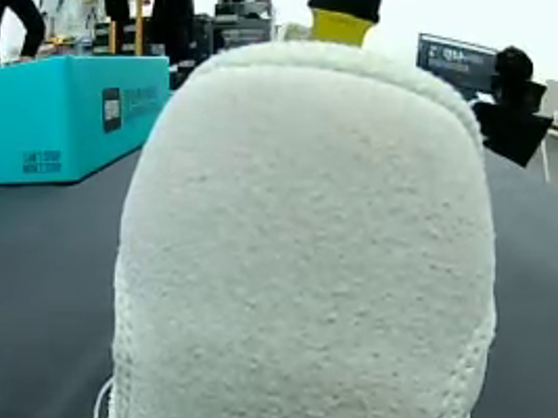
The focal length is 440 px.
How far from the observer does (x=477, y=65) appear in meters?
2.893

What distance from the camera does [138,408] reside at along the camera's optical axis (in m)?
0.057

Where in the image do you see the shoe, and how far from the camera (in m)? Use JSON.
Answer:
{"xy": [304, 314], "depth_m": 0.054}

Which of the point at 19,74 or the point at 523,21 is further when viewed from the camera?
the point at 523,21

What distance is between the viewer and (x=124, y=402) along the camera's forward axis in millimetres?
59

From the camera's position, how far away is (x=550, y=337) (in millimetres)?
206

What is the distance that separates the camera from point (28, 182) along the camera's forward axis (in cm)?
44.8

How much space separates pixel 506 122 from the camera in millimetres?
1799

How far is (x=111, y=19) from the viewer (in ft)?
7.623

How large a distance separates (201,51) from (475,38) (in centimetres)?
194.0

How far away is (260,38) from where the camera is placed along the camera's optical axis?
263.5 cm

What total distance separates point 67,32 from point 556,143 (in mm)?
3742

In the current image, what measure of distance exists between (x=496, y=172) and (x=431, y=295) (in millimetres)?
679

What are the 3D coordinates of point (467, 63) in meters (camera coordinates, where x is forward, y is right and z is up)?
(2.893, 1.343, 1.098)

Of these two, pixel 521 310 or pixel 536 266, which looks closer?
pixel 521 310

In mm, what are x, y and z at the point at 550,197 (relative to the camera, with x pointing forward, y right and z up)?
(531, 375, 30)

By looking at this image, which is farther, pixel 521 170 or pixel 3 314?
pixel 521 170

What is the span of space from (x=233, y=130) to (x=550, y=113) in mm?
3534
